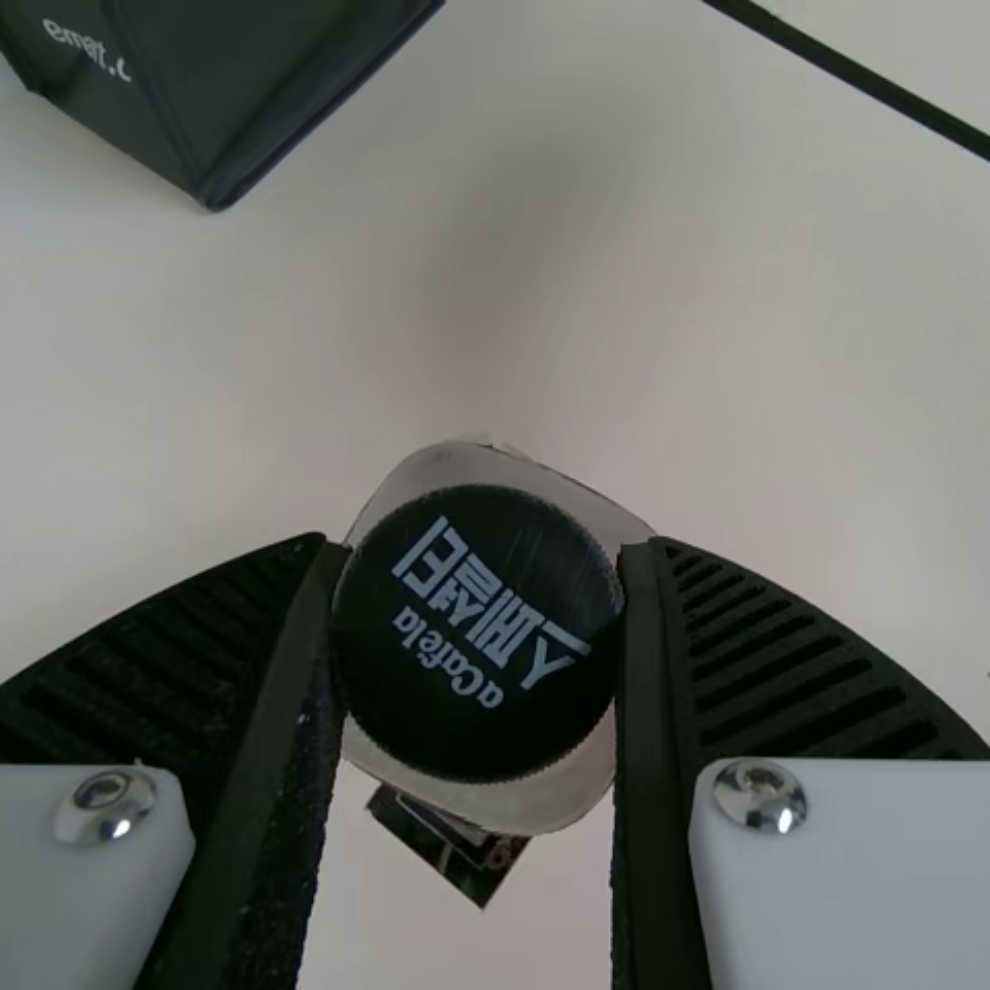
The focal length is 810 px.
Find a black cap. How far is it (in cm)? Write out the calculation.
Pixel: (475, 609)
Edge pixels: (461, 778), (488, 488)
Span in the image = √((488 − 461)² + (778 − 488)²) = 291 px
Actual span ≈ 3.8 cm
Depth = focal length × actual span / span in the image = 810 × 3.8 / 291 = 10.6 cm
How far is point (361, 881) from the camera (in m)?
0.308
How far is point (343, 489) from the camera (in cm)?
35.9
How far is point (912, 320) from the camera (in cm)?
40.4
